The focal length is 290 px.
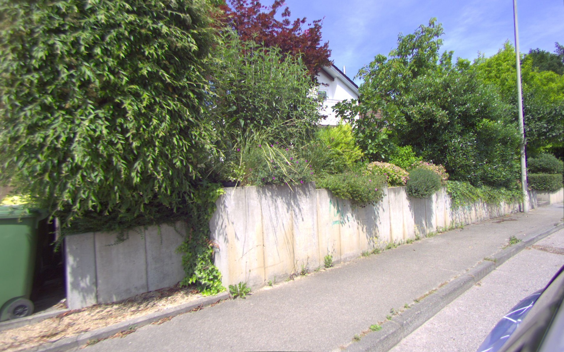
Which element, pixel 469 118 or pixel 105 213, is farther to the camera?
pixel 469 118

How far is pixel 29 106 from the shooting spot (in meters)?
2.28

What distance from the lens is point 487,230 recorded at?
6.87 m

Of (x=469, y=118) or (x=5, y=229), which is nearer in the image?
(x=5, y=229)

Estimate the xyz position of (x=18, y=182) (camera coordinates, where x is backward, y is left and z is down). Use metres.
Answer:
(-2.43, 2.16, 0.08)

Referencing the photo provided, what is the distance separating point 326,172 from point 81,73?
11.6ft

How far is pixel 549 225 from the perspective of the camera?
24.6ft

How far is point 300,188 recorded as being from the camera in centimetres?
400

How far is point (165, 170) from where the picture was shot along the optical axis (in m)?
2.93

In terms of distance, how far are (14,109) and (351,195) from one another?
4092 millimetres

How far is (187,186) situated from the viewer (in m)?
3.35

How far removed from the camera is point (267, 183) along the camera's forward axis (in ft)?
12.1

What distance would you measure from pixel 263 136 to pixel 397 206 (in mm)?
3038

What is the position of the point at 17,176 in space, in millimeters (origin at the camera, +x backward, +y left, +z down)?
(-2163, 1937, 30)

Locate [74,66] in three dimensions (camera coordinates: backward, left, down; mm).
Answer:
(-2336, 1632, -818)

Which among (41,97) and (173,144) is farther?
(173,144)

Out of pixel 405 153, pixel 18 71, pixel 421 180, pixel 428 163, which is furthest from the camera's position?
pixel 405 153

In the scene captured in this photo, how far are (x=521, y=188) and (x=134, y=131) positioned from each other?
13.1m

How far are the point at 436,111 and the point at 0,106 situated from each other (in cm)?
771

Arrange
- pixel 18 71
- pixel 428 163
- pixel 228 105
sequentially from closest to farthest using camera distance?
pixel 18 71 → pixel 228 105 → pixel 428 163

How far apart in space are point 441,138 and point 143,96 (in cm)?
724

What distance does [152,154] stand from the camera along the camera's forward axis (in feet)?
9.20

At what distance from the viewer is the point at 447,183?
7.08 meters
